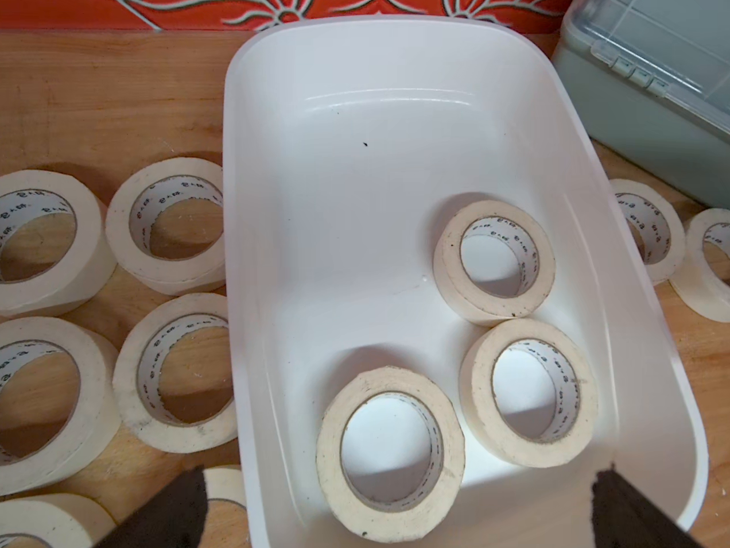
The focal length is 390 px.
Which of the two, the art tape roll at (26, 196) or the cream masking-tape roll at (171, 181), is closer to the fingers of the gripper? the cream masking-tape roll
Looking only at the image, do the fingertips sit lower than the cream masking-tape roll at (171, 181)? yes
